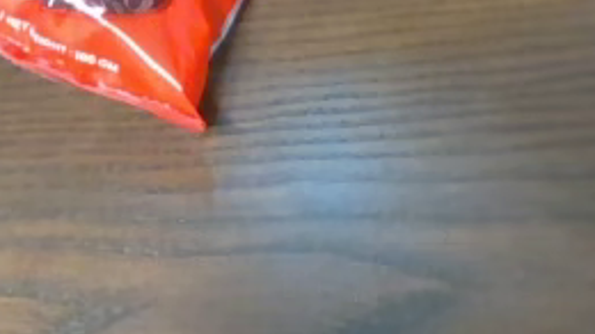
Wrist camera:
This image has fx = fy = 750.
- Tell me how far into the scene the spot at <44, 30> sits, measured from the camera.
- ~20.2cm
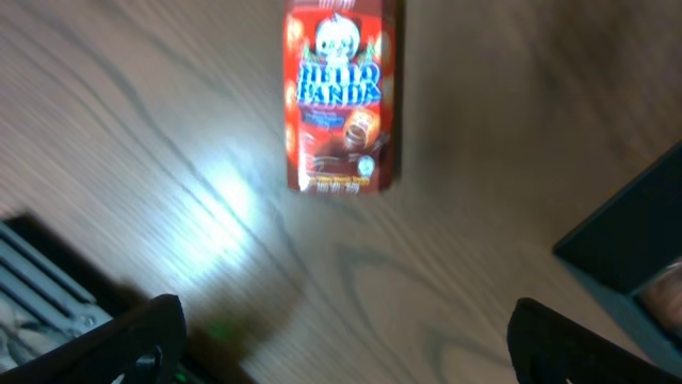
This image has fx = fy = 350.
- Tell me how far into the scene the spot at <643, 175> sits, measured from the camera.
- ~27.4cm
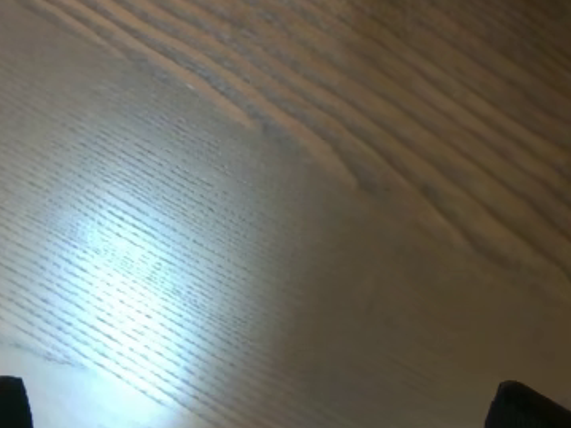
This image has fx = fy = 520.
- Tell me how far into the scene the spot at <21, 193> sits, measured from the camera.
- ~28.2cm
